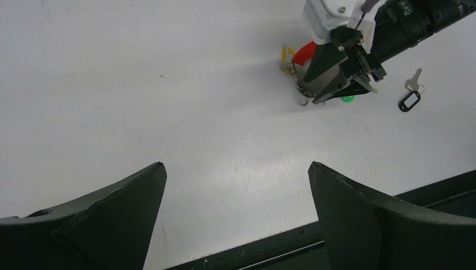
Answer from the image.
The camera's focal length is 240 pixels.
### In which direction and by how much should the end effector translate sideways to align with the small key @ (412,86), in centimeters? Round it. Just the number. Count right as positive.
31

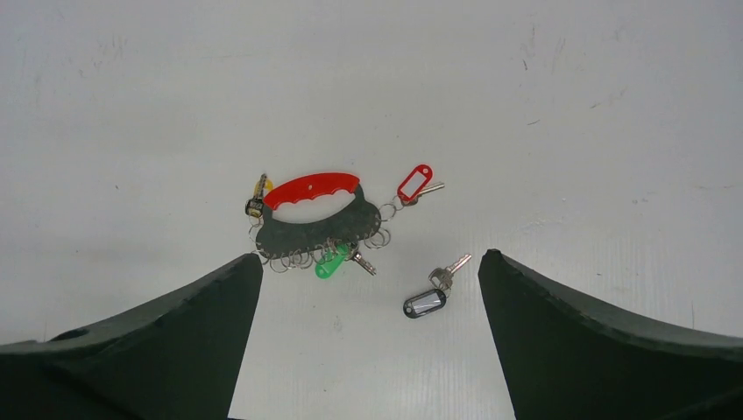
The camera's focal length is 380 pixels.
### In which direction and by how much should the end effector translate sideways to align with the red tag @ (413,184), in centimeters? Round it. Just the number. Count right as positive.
5

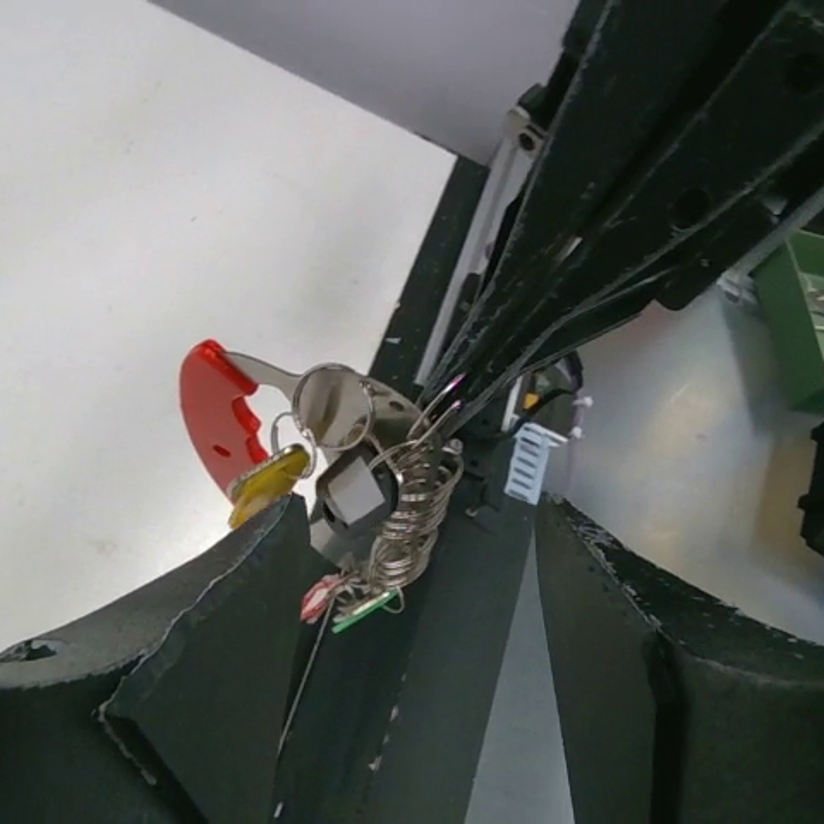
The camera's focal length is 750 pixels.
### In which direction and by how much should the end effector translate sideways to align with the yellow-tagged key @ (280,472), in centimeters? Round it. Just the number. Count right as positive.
-4

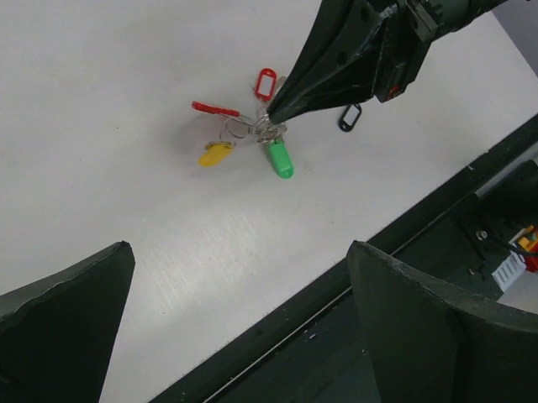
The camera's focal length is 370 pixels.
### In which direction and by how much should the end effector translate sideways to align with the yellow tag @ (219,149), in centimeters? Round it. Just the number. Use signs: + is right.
-3

